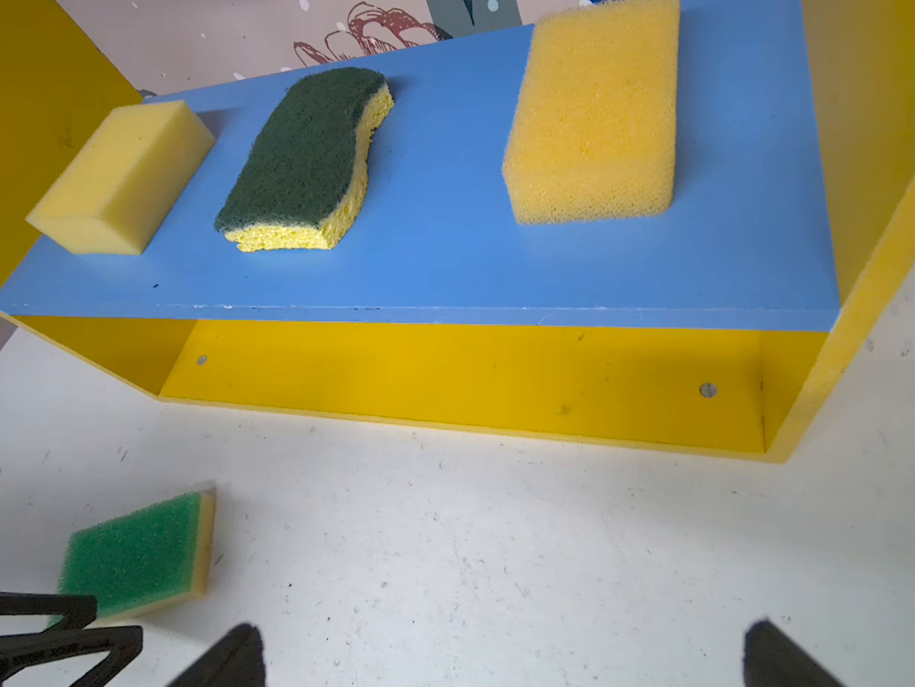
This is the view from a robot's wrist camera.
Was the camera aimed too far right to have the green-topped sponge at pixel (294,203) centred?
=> yes
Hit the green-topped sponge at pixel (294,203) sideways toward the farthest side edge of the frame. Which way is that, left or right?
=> right
